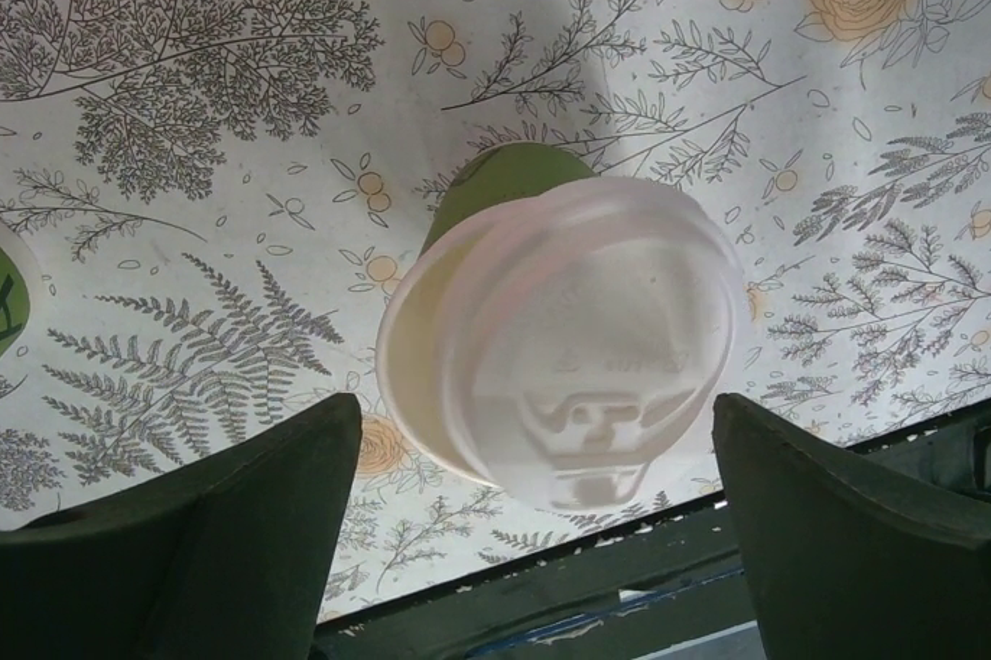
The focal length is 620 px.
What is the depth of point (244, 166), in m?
0.23
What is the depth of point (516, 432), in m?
0.15
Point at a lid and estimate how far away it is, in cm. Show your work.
Pixel: (585, 321)
Edge pixels: (543, 508), (623, 179)
Size in pixels = √((623 − 543)² + (508 − 179)²) = 339 px
Real size ≈ 8.4 cm
Distance = focal length × real size ÷ size in pixels = 620 × 8.4 ÷ 339 = 15.4 cm
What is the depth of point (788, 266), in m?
0.28
